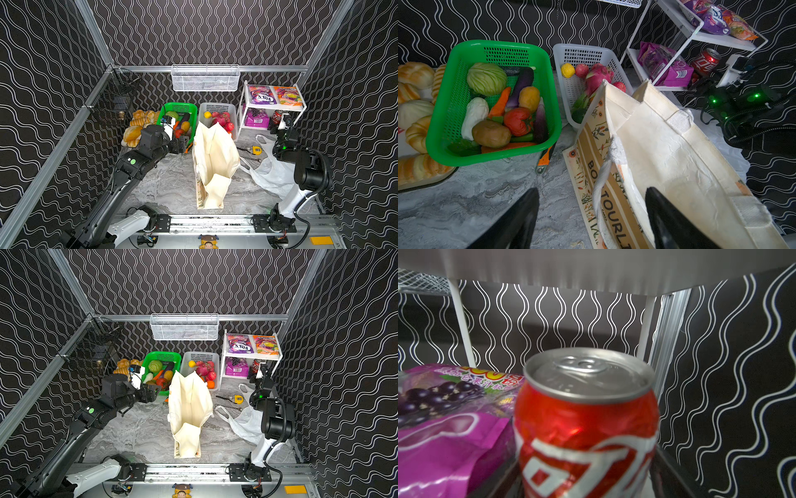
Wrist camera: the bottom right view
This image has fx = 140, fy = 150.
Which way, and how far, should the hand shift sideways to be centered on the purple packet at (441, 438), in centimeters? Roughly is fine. 8cm to the left
